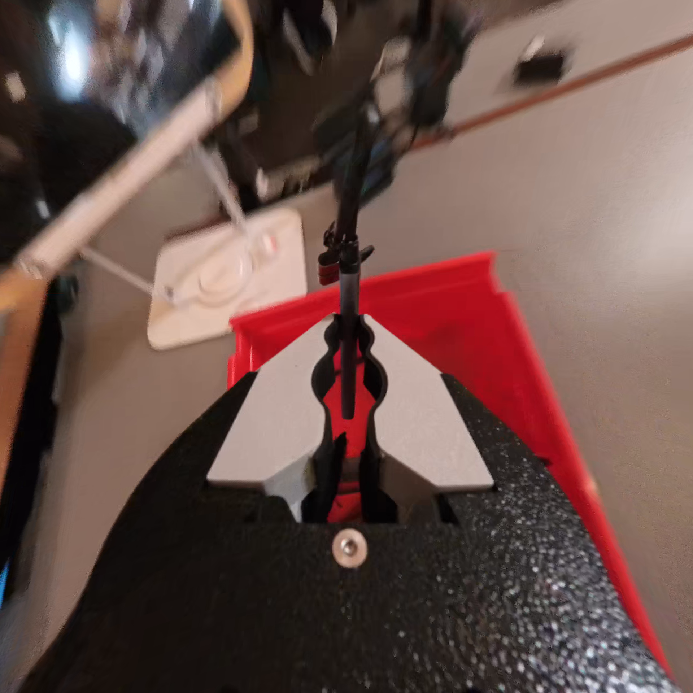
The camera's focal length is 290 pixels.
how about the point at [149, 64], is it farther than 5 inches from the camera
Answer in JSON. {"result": true}
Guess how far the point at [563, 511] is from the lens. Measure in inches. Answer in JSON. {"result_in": 2.3}
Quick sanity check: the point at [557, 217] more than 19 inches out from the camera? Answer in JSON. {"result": false}
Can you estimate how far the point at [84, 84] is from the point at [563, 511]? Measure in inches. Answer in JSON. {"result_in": 13.7}
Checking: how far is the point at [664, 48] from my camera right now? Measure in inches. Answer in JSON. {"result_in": 14.3}
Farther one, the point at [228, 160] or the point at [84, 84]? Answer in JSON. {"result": "point at [228, 160]"}
